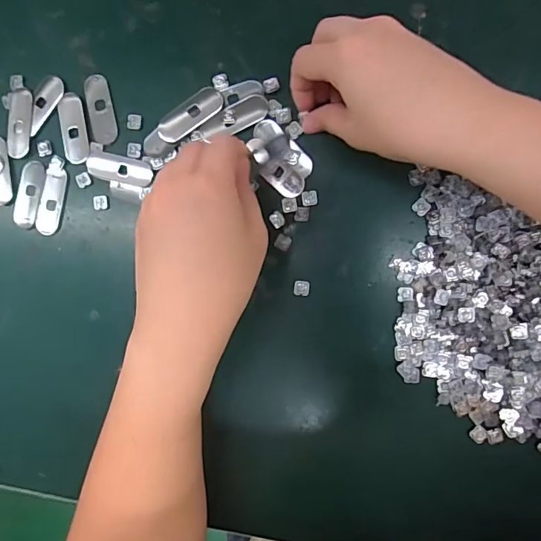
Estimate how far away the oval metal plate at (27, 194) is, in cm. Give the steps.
Edge pixels: (37, 160), (21, 227)
Physical span ≈ 5.1 cm
Span in pixels = √((37 − 21)² + (227 − 160)²) = 69 px
Focal length ≈ 440 px
Depth = focal length × physical span ÷ span in pixels = 440 × 5.1 ÷ 69 = 32.5 cm
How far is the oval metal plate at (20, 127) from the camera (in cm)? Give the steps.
Edge pixels: (21, 88), (17, 159)
Physical span ≈ 5.3 cm
Span in pixels = √((21 − 17)² + (159 − 88)²) = 71 px
Depth = focal length × physical span ÷ span in pixels = 440 × 5.3 ÷ 71 = 32.8 cm
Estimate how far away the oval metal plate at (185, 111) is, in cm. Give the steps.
Edge pixels: (160, 137), (220, 92)
Physical span ≈ 5.3 cm
Span in pixels = √((220 − 160)² + (137 − 92)²) = 75 px
Depth = focal length × physical span ÷ span in pixels = 440 × 5.3 ÷ 75 = 31.1 cm
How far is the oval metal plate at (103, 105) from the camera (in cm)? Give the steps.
Edge pixels: (94, 74), (107, 145)
Physical span ≈ 5.2 cm
Span in pixels = √((107 − 94)² + (145 − 74)²) = 72 px
Depth = focal length × physical span ÷ span in pixels = 440 × 5.2 ÷ 72 = 31.8 cm
